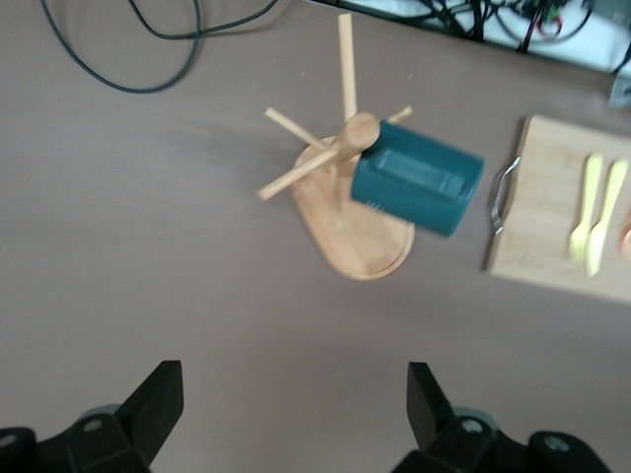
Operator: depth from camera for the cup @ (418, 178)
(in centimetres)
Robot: That's 30.0 cm.
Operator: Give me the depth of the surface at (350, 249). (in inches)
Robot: 22.1 in from the camera.
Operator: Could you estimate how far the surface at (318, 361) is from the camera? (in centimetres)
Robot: 58.7 cm from the camera.
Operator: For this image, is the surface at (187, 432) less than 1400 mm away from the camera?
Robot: Yes.
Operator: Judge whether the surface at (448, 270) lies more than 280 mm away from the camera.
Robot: Yes.
